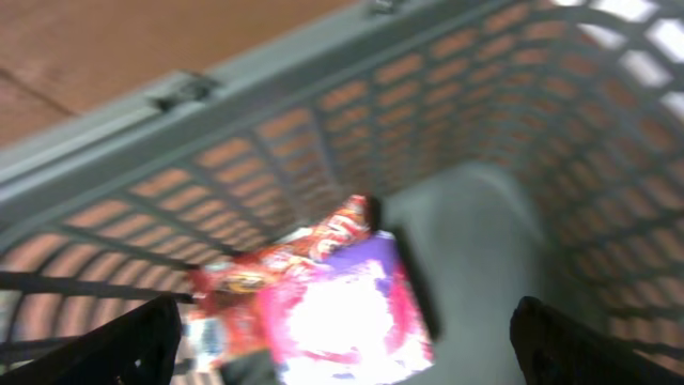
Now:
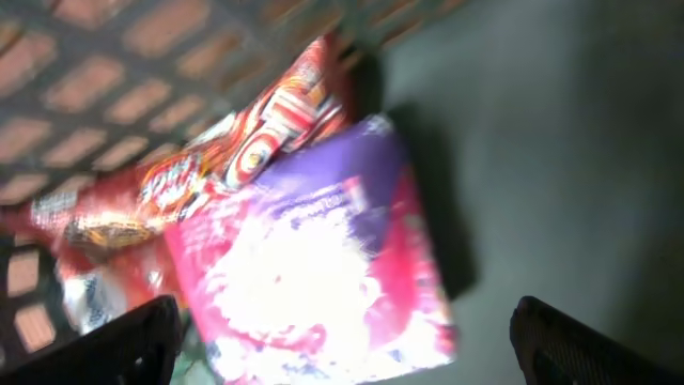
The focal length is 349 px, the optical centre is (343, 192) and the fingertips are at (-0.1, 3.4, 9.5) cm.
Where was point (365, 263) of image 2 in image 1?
[385, 305]
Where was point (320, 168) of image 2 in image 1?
[358, 255]
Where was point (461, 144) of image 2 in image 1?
[425, 247]
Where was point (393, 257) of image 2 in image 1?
[398, 302]
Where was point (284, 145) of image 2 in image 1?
[343, 242]
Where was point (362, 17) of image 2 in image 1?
[377, 186]
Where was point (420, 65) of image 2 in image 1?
[401, 208]
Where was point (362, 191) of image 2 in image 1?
[380, 267]
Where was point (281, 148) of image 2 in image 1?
[342, 243]
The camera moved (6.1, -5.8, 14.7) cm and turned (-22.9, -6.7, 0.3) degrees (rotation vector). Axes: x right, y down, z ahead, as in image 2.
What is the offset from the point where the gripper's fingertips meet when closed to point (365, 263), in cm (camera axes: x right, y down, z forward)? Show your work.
Same point in image 1: (385, 305)
Lens distortion: small
With the camera's turn undone = (385, 305) rotated by (22.9, 6.7, -0.3) degrees = (425, 162)
Shift in y = 162 - 263 = -101 px
Pixels from centre = 162 - 192 = -30 px
Depth = (focal length * move down - pixels from centre * move ahead) / shift = (349 * (-5.8) - (-30) * 14.7) / (-101) = (-2024.2 - (-441)) / (-101) = -1583.2 / (-101) = 15.7 cm
Right of the camera = (x - centre x) * depth / focal length = (365 - 343) * 15.7 / 349 = 1.0 cm
Down from the camera = (y - centre y) * depth / focal length = (263 - 192) * 15.7 / 349 = 3.2 cm
Offset = (right, down, depth) - fingertips = (1.0, 3.2, 15.7) - (-0.1, 3.4, 9.5) = (1.1, -0.2, 6.2) cm
If I closed now, would that point be between the fingertips? no
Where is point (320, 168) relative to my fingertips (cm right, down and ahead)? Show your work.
Same point in image 1: (358, 255)
Lens distortion: small
With the camera's turn undone = (358, 255) rotated by (22.9, 6.7, -0.3) degrees = (400, 113)
Shift in x = 400 - 320 = 80 px
Pixels from centre = 400 - 343 = 57 px
Depth = (focal length * move right - pixels from centre * move ahead) / shift = (349 * 6.1 - 57 * 14.7) / 80 = (2128.9 - 837.9) / 80 = 1291 / 80 = 16.1 cm
Right of the camera = (x - centre x) * depth / focal length = (320 - 343) * 16.1 / 349 = -1.1 cm
Down from the camera = (y - centre y) * depth / focal length = (168 - 192) * 16.1 / 349 = -1.1 cm
Offset = (right, down, depth) - fingertips = (-1.1, -1.1, 16.1) - (-0.1, 3.4, 9.5) = (-1.0, -4.5, 6.6) cm
If I closed now, would that point be between the fingertips? no
